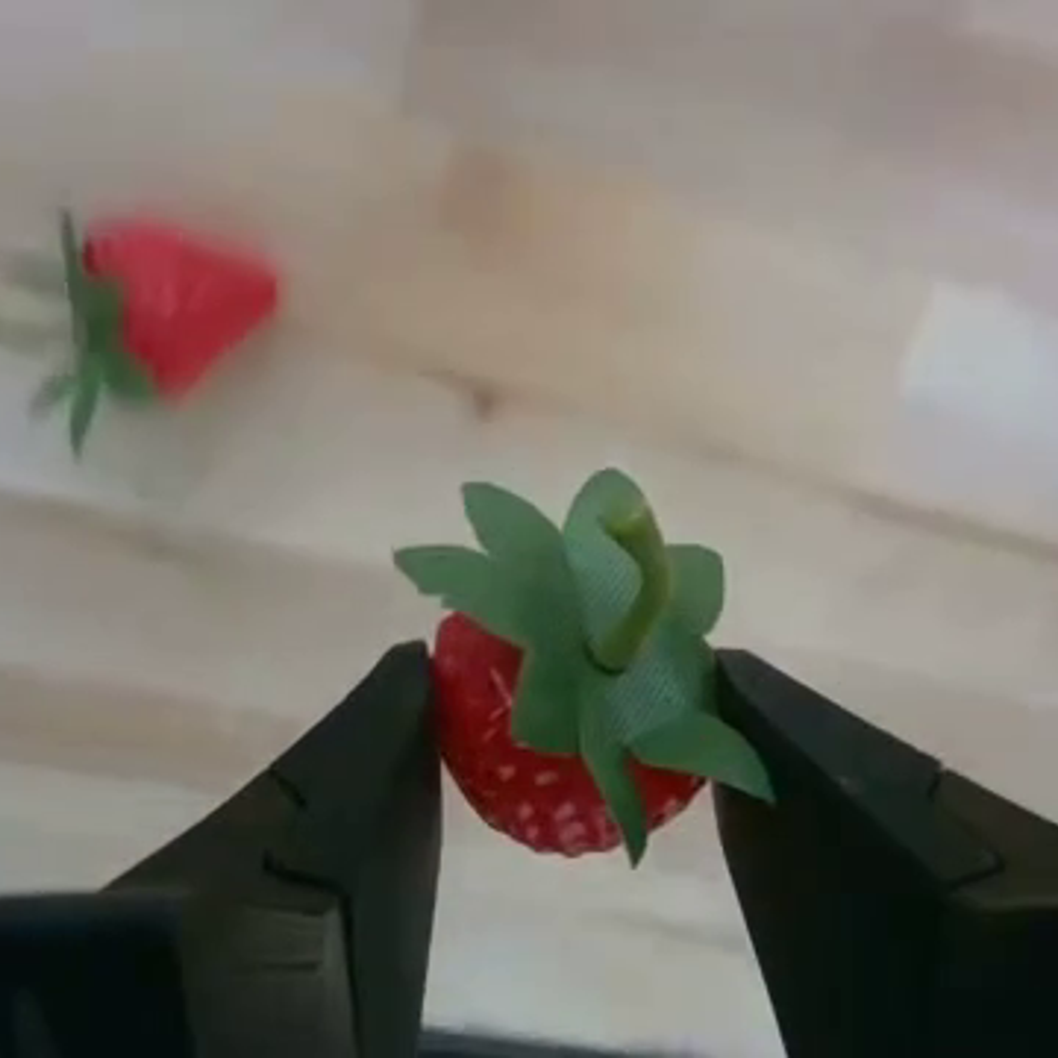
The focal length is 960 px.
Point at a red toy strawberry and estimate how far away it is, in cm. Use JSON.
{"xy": [586, 739], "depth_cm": 8.9}
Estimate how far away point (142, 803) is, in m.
0.24
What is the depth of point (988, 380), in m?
0.20
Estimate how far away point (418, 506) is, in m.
0.21
